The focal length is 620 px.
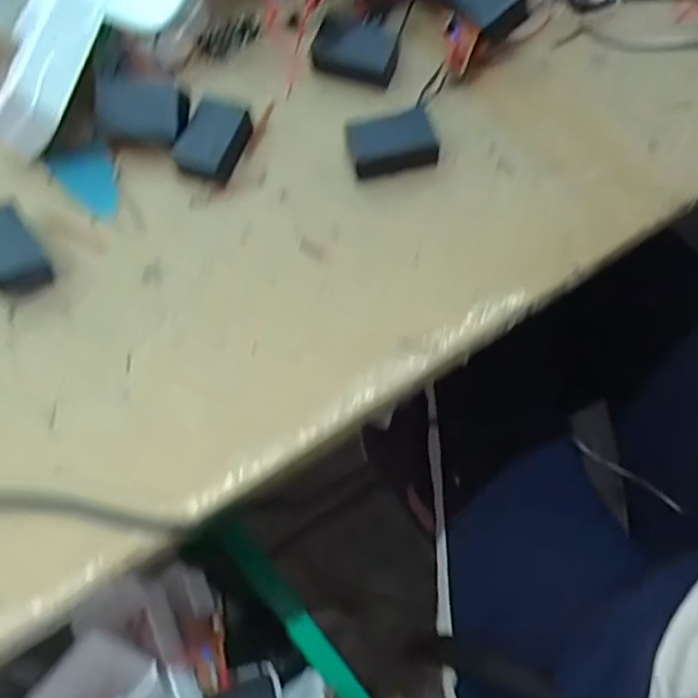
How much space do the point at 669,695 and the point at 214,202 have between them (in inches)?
13.62

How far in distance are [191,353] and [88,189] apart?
12.3 centimetres

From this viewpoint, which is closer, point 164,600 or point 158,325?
point 158,325

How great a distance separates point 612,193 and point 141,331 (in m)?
0.264

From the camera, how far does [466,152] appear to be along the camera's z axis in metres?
0.351

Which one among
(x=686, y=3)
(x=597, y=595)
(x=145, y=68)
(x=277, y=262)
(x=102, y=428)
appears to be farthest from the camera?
(x=597, y=595)

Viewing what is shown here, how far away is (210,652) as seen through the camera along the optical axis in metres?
0.372

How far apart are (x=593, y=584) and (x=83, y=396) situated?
1.140 ft

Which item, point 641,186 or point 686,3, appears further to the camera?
point 641,186

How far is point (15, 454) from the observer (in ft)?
0.958

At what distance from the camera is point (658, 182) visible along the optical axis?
338 millimetres

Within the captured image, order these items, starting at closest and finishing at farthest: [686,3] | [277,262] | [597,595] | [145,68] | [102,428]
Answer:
[686,3]
[102,428]
[277,262]
[145,68]
[597,595]

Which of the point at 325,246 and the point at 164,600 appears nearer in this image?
the point at 325,246

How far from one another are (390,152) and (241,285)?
0.359ft

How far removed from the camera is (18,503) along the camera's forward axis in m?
0.283

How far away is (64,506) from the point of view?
282mm

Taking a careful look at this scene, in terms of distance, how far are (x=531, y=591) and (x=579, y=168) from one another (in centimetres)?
28.5

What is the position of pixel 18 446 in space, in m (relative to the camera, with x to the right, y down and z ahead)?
(-0.153, 0.045, 0.294)

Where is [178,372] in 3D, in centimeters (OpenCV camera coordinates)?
(-8.4, 1.2, 30.8)

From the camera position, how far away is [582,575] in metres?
0.421

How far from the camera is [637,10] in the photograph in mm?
240

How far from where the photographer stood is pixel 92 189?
359 mm

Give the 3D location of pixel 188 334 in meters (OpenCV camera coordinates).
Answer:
(-0.082, -0.007, 0.320)
